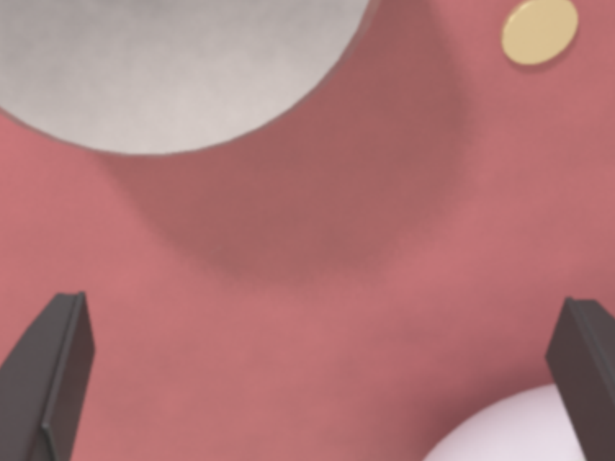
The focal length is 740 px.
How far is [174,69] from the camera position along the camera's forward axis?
0.131 metres

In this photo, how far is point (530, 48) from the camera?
18.4cm

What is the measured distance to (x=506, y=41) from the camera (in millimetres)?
181

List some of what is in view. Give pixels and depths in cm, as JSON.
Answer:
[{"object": "coin", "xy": [538, 28], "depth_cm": 18.1}]

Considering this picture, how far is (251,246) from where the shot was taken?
215 mm

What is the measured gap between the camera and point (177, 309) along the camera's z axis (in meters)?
0.228

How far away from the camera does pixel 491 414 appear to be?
10.66 inches

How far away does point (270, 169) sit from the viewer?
197 mm
